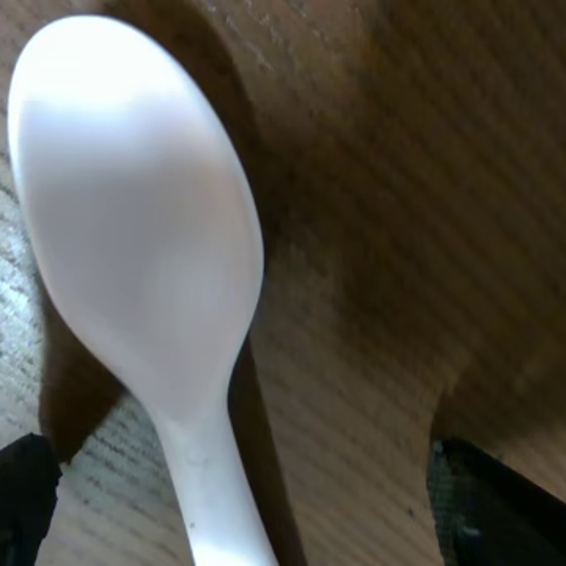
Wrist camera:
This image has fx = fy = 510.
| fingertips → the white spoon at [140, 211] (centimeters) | 5 |
